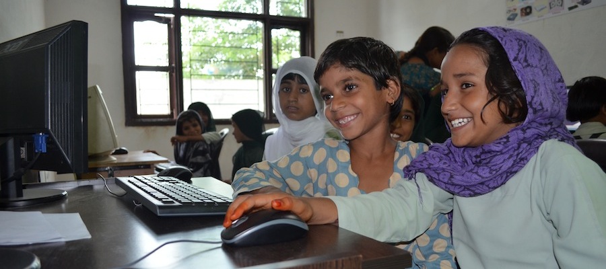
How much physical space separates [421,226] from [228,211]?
47cm

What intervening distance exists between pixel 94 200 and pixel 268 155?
5.24 ft

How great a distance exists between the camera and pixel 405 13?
6.16 meters

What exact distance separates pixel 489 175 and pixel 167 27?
5.65 meters

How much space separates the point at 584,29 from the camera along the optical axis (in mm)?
3840

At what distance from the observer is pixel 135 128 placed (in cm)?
588

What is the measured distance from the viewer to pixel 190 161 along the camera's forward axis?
4301 mm

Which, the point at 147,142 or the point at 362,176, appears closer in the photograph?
the point at 362,176

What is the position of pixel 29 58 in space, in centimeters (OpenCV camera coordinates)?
(-65, -18, 113)

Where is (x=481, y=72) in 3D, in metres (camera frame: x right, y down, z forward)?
(0.36, -0.12, 0.96)

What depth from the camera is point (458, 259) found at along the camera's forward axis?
104cm

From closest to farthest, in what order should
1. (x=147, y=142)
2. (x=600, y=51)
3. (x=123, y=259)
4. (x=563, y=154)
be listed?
(x=123, y=259), (x=563, y=154), (x=600, y=51), (x=147, y=142)

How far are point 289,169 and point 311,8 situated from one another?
18.6ft

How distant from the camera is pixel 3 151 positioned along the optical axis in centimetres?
117

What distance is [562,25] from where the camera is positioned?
403 cm

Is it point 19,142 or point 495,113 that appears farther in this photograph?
point 19,142

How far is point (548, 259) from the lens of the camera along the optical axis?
2.89 feet

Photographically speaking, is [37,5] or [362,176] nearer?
[362,176]

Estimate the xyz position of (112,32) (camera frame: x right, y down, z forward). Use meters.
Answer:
(-2.29, -1.22, 5.71)

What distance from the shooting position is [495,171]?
943 mm

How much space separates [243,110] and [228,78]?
2.43 meters

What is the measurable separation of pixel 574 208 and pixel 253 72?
5.87m

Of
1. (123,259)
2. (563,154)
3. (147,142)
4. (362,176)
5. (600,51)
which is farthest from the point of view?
(147,142)
